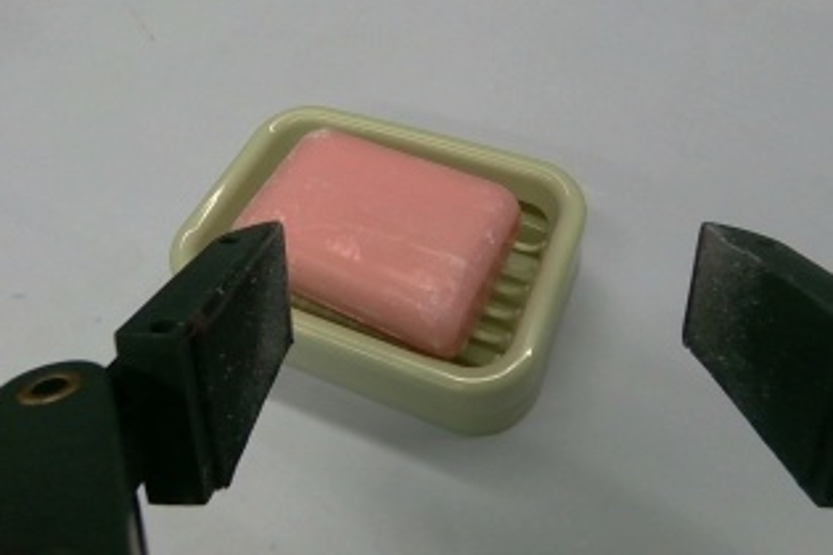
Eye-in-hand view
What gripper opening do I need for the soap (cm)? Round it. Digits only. 5
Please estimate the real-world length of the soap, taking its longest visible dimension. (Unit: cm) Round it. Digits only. 8
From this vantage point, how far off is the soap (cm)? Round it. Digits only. 17
